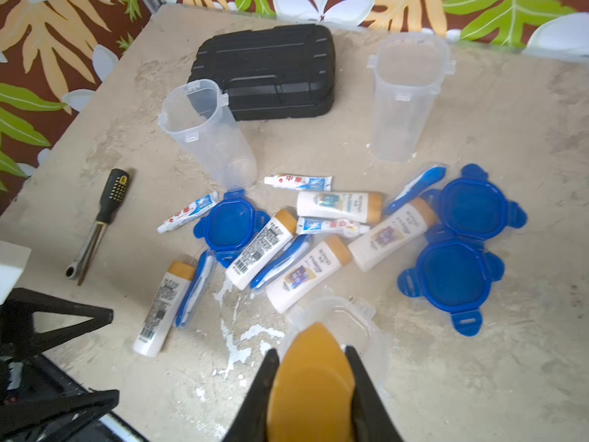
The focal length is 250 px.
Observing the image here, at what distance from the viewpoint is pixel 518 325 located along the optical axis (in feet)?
0.908

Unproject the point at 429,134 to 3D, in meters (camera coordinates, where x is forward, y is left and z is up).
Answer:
(0.378, -0.213, 0.127)

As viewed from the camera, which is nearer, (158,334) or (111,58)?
(158,334)

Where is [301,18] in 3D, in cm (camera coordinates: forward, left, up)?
(54.9, -1.7, 41.9)

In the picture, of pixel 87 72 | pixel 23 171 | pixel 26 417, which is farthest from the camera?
pixel 87 72

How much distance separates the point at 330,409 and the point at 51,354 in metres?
0.521

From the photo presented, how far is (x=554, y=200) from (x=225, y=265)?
461 mm

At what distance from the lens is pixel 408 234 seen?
315 millimetres

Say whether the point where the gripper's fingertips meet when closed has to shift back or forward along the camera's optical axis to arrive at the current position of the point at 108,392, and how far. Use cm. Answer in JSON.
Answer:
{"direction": "forward", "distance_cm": 10.5}

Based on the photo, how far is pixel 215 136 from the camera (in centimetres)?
30.8

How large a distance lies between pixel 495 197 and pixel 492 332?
0.161 metres

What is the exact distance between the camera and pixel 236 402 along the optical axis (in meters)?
0.319

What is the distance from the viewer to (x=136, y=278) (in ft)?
1.340

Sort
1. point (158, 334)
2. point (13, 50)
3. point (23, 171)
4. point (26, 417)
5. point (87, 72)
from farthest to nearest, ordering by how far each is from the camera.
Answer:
point (87, 72), point (23, 171), point (13, 50), point (158, 334), point (26, 417)

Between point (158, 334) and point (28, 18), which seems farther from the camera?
point (28, 18)

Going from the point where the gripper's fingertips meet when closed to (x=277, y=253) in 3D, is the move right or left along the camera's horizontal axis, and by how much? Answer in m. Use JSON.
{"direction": "left", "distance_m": 0.029}

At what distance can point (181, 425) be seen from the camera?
0.325 meters

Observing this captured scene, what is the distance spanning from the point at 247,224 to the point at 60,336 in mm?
226

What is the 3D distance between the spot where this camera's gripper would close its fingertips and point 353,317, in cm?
23.6

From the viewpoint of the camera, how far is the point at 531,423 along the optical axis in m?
0.248

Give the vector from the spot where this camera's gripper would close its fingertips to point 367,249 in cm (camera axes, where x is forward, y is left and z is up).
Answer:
(22.1, -9.0, 1.6)

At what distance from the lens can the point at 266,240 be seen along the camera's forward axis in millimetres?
353

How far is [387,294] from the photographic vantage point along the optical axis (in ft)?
1.044

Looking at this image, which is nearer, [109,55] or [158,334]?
[158,334]

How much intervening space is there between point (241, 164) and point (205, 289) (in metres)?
0.180

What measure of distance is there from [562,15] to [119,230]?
30.92 inches

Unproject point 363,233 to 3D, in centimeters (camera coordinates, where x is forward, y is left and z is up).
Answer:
(33.8, -9.6, -1.6)
